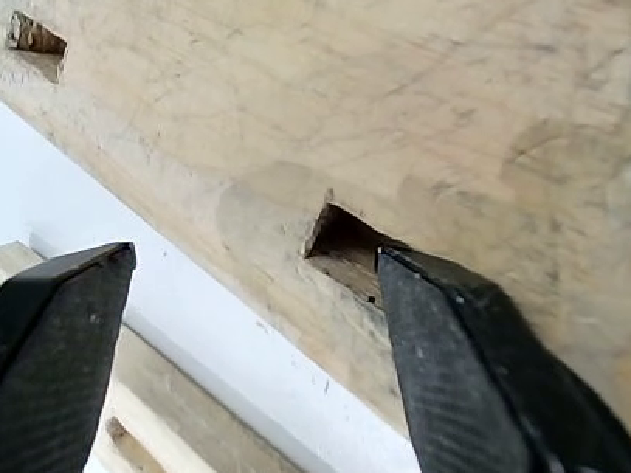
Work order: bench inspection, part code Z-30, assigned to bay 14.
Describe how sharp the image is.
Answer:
Somewhat soft, with blur in places.
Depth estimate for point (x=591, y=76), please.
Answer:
Approximately 3.1 in.
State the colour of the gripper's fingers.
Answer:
The gripper's fingers are black.
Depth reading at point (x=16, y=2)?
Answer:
Approximately 5.9 in.
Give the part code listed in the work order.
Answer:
Z-30
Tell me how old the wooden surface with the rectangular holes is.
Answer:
Can't tell from the photo.
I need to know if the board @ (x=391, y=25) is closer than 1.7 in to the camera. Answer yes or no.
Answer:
No.
